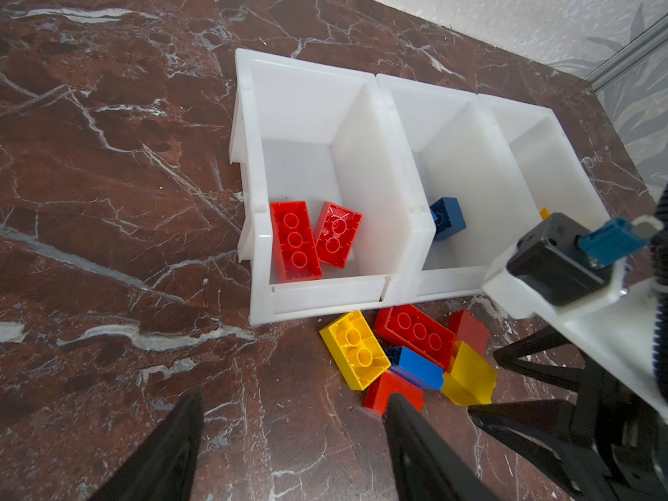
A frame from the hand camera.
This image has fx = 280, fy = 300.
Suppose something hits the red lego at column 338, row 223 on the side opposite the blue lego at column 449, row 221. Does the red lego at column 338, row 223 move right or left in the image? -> right
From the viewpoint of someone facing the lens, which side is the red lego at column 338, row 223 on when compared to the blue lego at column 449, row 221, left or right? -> right
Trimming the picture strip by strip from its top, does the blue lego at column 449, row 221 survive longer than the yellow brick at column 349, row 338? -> no
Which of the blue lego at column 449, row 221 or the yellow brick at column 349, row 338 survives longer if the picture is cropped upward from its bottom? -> the blue lego
